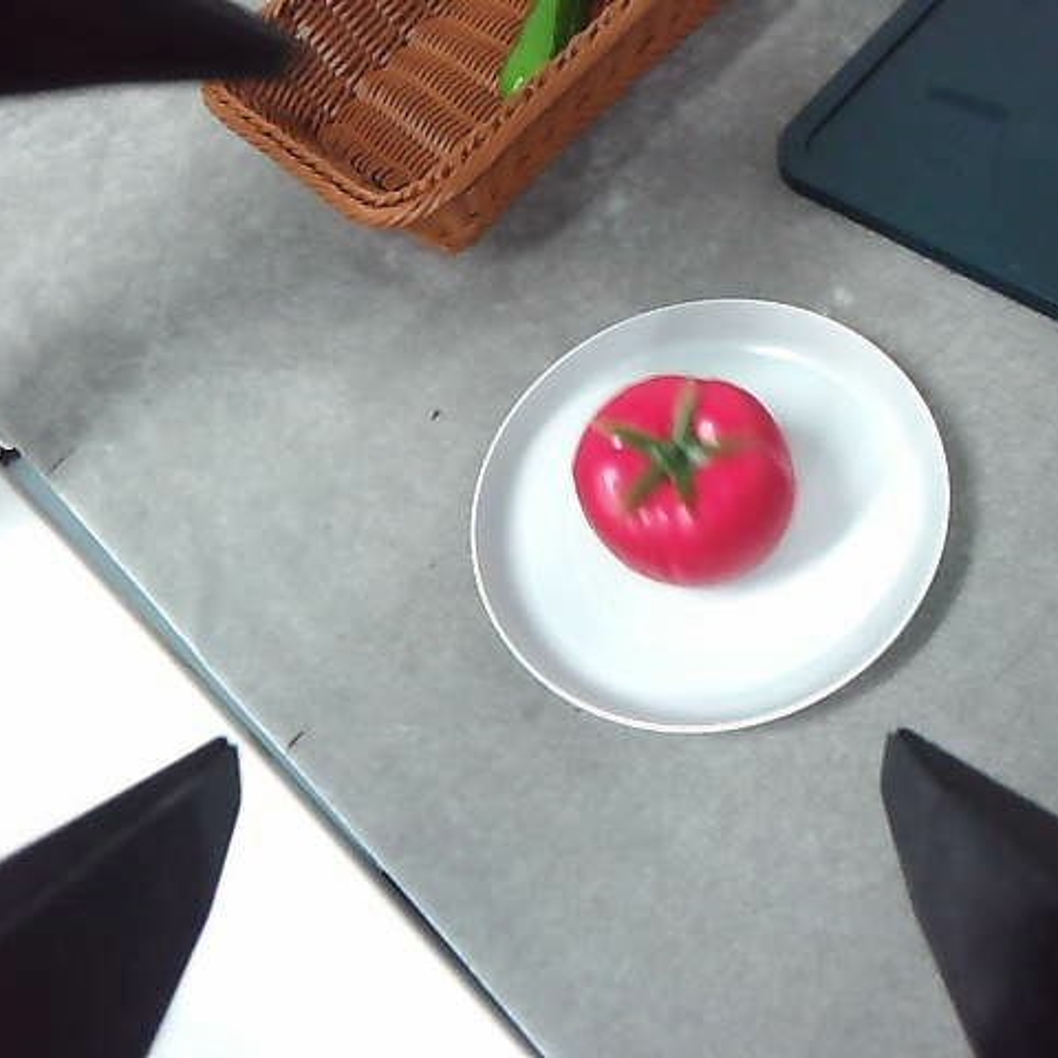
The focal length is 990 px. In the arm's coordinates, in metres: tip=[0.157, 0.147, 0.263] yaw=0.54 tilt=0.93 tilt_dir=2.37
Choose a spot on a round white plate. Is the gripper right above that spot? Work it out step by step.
Round white plate: pixel (743, 651)
Where the gripper would land: (800, 966)
Offset right in the picture ~ -0.007 m
Offset up in the picture ~ 0.107 m
Picture right, in the arm's axes = (cos(yaw), sin(yaw)) = (cos(0.54), sin(0.54)) = (0.858, 0.514)
Picture up, in the arm's axes = (-sin(yaw), cos(yaw)) = (-0.514, 0.858)
Move = offset right * picture right + offset up * picture up = -0.007 * (0.858, 0.514) + 0.107 * (-0.514, 0.858) = (-0.061, 0.088) m
Goal = tip + move = (0.157, 0.147) + (-0.061, 0.088) = (0.096, 0.235) m
Length of the move = sqrt((-0.061)**2 + 0.088**2) = 0.107 m
Lined up (within 0.02 m)? 0.107 >= 0.02, so no
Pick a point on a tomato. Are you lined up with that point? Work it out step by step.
Tomato: pixel (684, 472)
Where the gripper would land: (800, 966)
Offset right in the picture ~ -0.015 m
Offset up in the picture ~ 0.152 m
Picture right, in the arm's axes = (cos(yaw), sin(yaw)) = (cos(0.54), sin(0.54)) = (0.858, 0.514)
Picture up, in the arm's axes = (-sin(yaw), cos(yaw)) = (-0.514, 0.858)
Move = offset right * picture right + offset up * picture up = -0.015 * (0.858, 0.514) + 0.152 * (-0.514, 0.858) = (-0.091, 0.123) m
Goal = tip + move = (0.157, 0.147) + (-0.091, 0.123) = (0.066, 0.270) m
Length of the move = sqrt((-0.091)**2 + 0.123**2) = 0.153 m
Lined up (within 0.02 m)? 0.153 >= 0.02, so no
